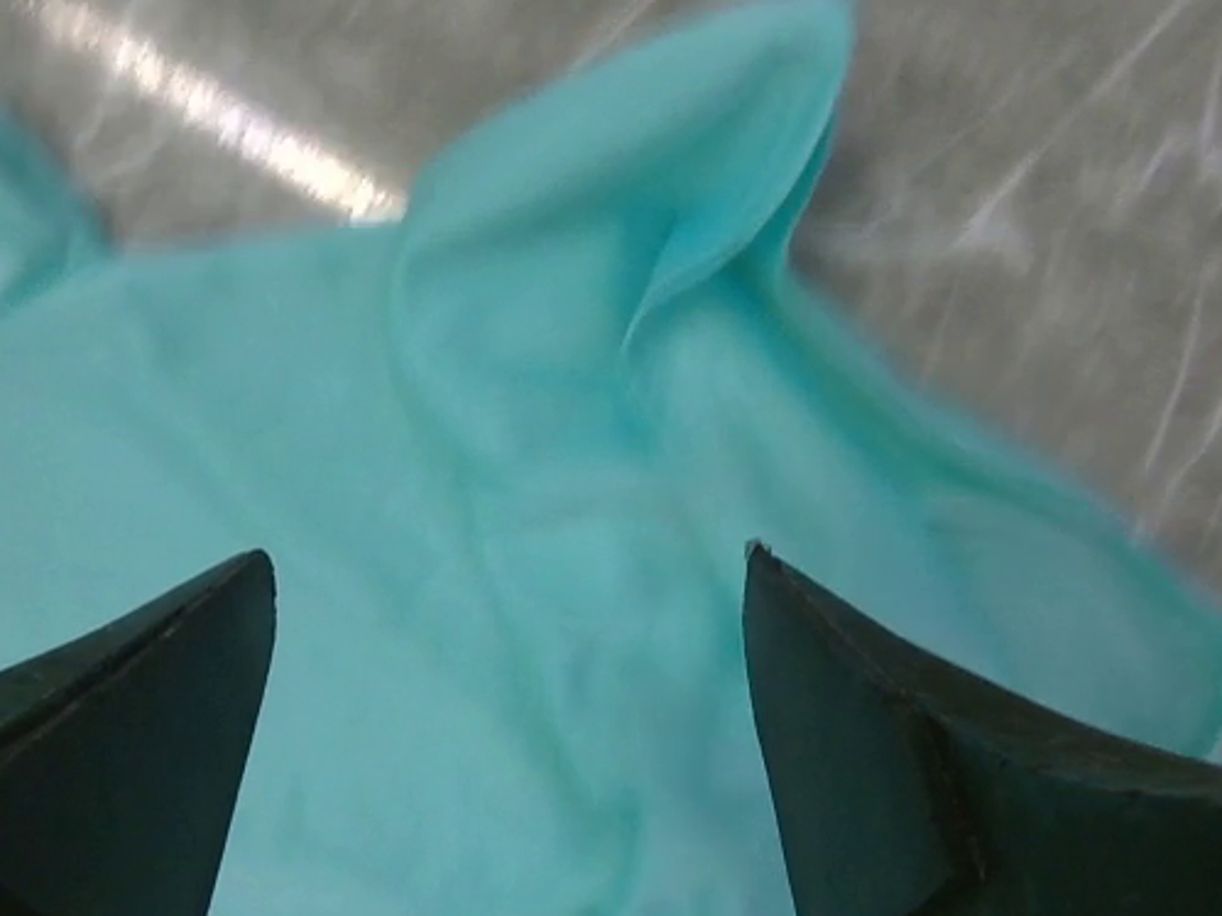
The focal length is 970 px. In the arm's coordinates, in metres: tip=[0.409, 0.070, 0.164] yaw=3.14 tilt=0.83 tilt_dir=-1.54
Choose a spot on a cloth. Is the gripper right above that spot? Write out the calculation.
Cloth: at (505, 424)
Spot straight below the gripper: (544, 498)
Error right in the image ≈ -0.011 m
Error up in the image ≈ 0.022 m
Image right, in the arm's axes = (cos(yaw), sin(yaw)) = (cos(3.14), sin(3.14)) = (-1.000, 0.002)
Image up, in the arm's axes = (-sin(yaw), cos(yaw)) = (-0.002, -1.000)
Move = error right × image right + error up × image up = -0.011 × (-1.000, 0.002) + 0.022 × (-0.002, -1.000) = (0.011, -0.022) m
Target = tip + move = (0.409, 0.070) + (0.011, -0.022) = (0.420, 0.048) m
Distance to move = √(0.011² + (-0.022)²) = 0.025 m
Lined up (within 0.02 m)? 0.025 ≥ 0.02, so no
